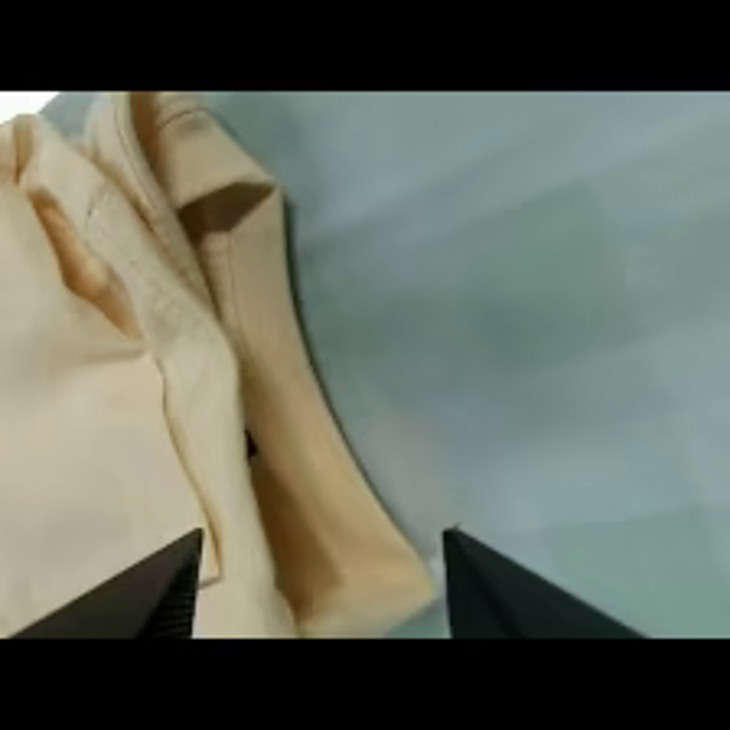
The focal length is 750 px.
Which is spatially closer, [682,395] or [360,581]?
[682,395]

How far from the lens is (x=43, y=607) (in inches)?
13.13

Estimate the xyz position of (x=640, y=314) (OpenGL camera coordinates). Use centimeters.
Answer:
(7.8, 2.2, -18.0)

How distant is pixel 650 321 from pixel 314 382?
10.0 cm

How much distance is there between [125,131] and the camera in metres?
0.237

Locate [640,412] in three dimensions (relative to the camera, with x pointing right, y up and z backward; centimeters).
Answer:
(7.9, -0.1, -18.2)

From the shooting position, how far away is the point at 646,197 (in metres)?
0.176

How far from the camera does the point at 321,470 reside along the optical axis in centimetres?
23.9

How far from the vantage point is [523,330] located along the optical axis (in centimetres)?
19.6

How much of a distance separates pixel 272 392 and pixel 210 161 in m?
0.076

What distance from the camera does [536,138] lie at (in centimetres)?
18.8

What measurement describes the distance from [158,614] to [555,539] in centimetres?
10.7

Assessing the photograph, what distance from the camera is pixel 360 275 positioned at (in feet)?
0.730

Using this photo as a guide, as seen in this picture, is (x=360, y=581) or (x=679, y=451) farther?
(x=360, y=581)

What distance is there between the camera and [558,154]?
185mm

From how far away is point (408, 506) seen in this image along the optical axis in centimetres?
22.5

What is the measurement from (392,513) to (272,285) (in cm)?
8.2

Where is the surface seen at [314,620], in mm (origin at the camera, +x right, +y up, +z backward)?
(-1, -72, -249)

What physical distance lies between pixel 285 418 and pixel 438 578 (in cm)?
6.9

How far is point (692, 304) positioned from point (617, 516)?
0.055 metres
